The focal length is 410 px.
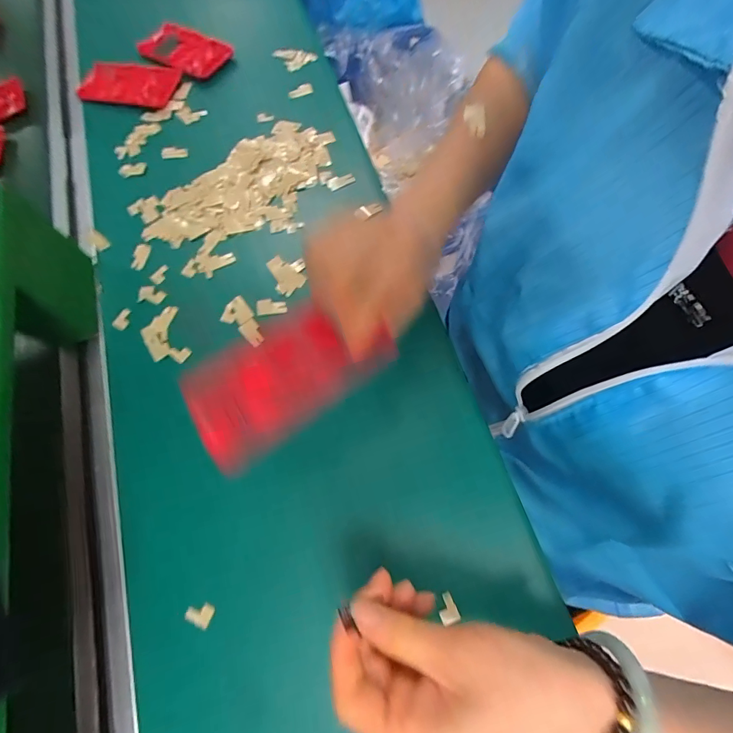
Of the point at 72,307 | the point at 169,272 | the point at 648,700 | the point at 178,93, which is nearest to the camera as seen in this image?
the point at 648,700

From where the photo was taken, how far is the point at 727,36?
0.146m

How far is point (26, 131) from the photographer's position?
1.647ft

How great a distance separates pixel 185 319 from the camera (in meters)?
0.388

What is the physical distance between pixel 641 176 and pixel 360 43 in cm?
73.8

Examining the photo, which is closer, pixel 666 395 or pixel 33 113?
pixel 666 395

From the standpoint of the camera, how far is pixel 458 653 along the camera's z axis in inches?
7.29

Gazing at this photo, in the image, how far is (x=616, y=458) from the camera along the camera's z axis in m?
0.214

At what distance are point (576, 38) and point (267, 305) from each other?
28.7cm

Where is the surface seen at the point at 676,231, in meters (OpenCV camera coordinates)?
(0.133, -0.058, 0.175)

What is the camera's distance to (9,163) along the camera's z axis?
0.497m

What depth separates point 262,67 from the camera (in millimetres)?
535

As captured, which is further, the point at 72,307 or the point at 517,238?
the point at 72,307

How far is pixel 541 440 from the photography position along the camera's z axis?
27.3 cm

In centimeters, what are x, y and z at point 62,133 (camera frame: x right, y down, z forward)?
(-36.3, -27.8, 48.6)

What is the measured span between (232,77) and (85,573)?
1.861 ft

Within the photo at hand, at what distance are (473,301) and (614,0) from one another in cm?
17.5

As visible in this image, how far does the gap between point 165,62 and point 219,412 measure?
516mm

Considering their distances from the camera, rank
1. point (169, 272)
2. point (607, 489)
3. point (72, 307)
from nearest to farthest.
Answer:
1. point (607, 489)
2. point (72, 307)
3. point (169, 272)

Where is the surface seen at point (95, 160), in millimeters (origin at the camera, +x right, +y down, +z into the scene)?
(-309, -235, 464)

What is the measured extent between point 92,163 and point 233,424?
42.3 centimetres

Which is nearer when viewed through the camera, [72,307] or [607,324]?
[607,324]

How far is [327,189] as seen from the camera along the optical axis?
1.409 feet
